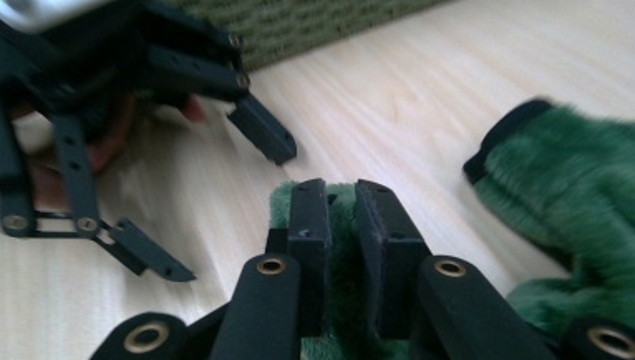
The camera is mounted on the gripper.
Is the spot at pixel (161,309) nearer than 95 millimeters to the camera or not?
No
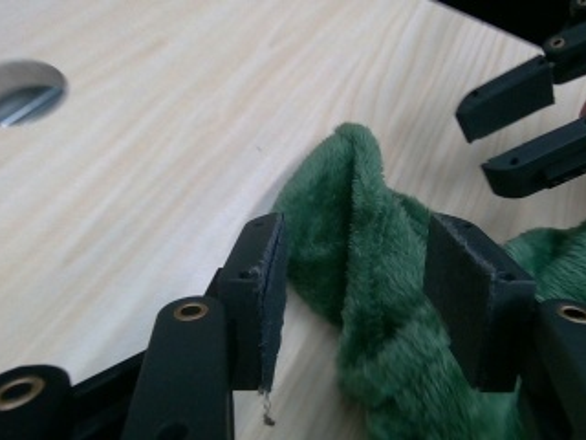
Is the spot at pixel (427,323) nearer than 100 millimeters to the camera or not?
No
